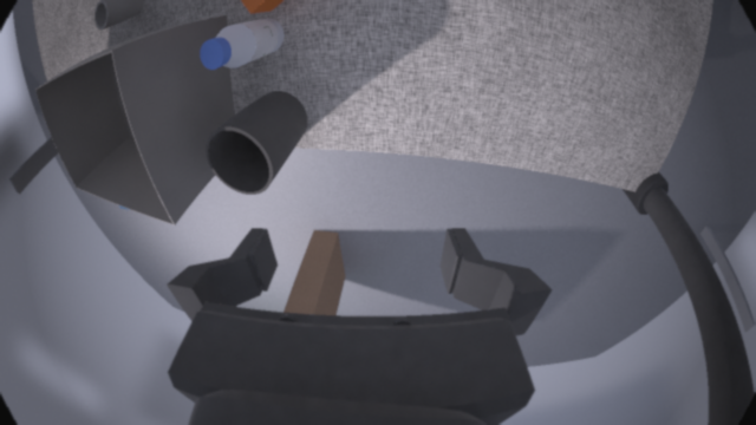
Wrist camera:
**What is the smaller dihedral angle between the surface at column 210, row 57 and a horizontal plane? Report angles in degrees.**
0

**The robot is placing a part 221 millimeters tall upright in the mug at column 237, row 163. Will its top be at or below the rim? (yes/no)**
no

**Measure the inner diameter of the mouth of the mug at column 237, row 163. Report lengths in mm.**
82

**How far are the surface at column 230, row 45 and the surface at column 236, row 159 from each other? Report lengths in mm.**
152

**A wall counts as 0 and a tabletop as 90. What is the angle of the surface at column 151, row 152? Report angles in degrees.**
0

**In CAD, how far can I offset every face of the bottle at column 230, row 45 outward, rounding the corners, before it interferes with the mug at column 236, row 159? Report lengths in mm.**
52

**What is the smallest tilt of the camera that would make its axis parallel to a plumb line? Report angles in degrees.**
44

